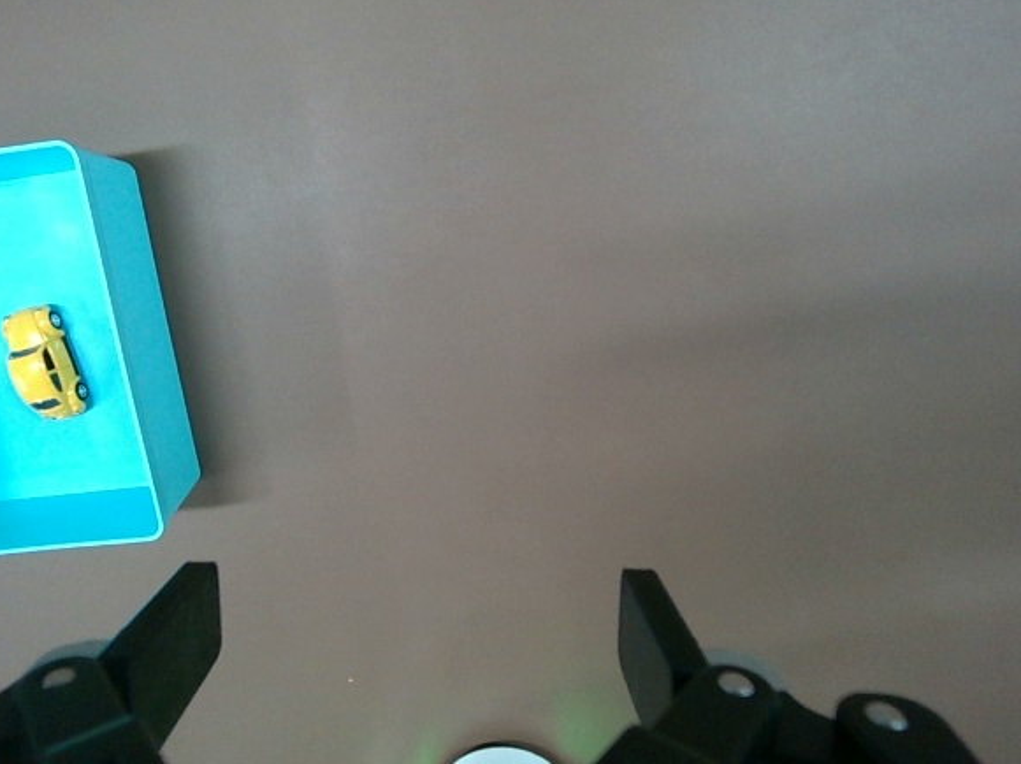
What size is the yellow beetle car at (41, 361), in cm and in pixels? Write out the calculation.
True span ≈ 10.3 cm
Opposite edges: (22, 309), (62, 418)
Apparent span = √((62 - 22)² + (418 - 309)²) = 116 px
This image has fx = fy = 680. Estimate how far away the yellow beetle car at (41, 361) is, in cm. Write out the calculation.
Depth = focal length · true span / apparent span = 680 · 10.3 / 116 = 60.4 cm
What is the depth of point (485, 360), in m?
0.617
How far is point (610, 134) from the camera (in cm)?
57.2
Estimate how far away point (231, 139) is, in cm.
58.5
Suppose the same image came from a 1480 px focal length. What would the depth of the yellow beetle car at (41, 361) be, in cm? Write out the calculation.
Depth = focal length · true span / apparent span = 1480 · 10.3 / 116 = 131.4 cm
